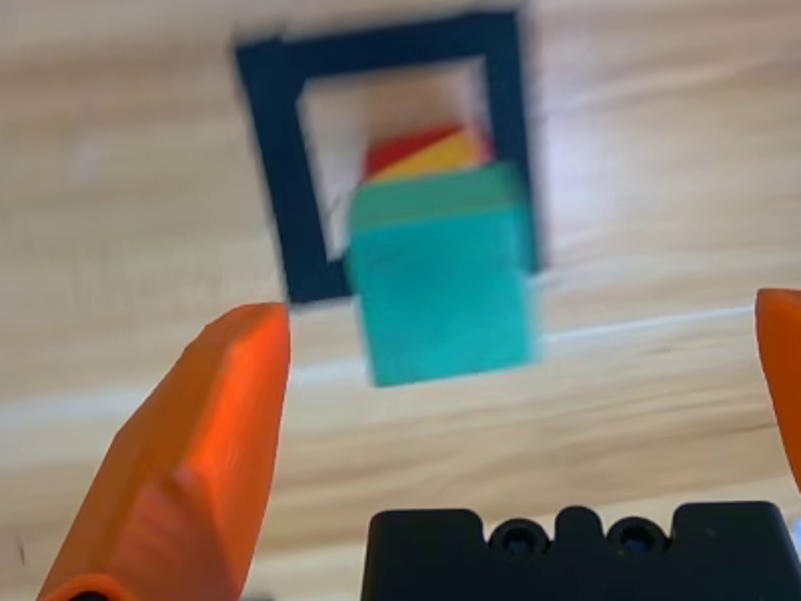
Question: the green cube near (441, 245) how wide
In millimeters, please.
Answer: 41

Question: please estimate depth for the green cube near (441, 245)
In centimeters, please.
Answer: 17.8

